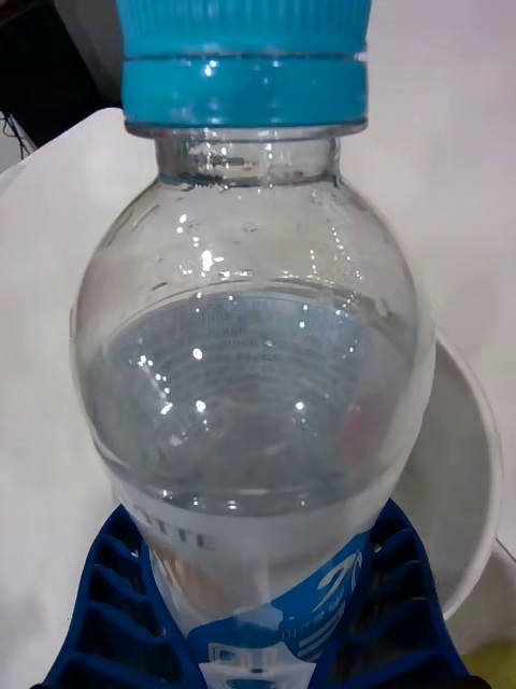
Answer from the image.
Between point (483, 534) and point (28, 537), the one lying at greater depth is point (28, 537).
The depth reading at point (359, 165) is 55.3 centimetres.
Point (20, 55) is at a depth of 85.6 centimetres.
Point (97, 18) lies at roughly 83.6 centimetres from the camera.
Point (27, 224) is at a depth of 58.9 centimetres.
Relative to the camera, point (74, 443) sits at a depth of 47.8 centimetres.
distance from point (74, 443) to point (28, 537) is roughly 10.7 centimetres
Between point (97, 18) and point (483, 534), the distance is 106.9 centimetres.
